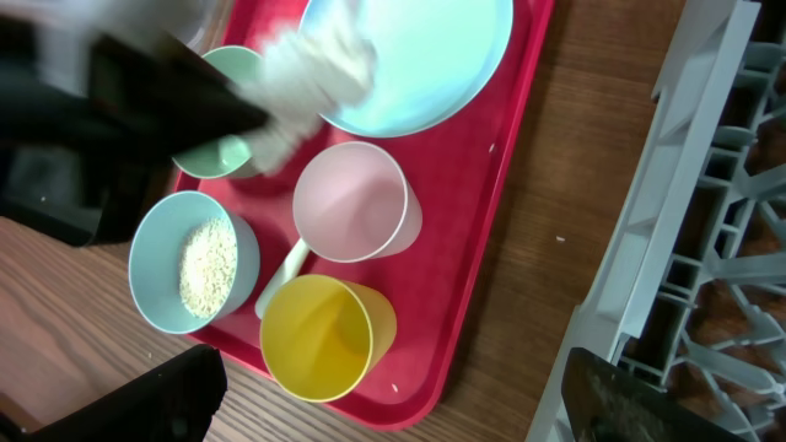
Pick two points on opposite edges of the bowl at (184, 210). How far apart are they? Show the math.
Real size: about 11.8 cm
Edges: (132, 289), (249, 228)
Apparent size = sqrt((249 - 132)^2 + (289 - 228)^2) = 132 px
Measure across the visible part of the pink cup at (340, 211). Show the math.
Real size: about 7.5 cm
Edges: (299, 232), (406, 179)
Apparent size = sqrt((406 - 299)^2 + (232 - 179)^2) = 119 px
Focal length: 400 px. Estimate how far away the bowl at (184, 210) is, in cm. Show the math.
Distance from the camera = focal length * real size / apparent size = 400 * 11.8 / 132 = 35.8 cm
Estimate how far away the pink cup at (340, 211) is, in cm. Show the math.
Distance from the camera = focal length * real size / apparent size = 400 * 7.5 / 119 = 25.2 cm
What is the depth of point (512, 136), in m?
0.287
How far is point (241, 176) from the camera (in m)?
0.362
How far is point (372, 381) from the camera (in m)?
0.310
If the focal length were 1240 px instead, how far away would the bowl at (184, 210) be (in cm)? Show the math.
Distance from the camera = focal length * real size / apparent size = 1240 * 11.8 / 132 = 110.8 cm
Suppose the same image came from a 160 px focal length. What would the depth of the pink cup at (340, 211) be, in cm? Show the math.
Distance from the camera = focal length * real size / apparent size = 160 * 7.5 / 119 = 10.1 cm
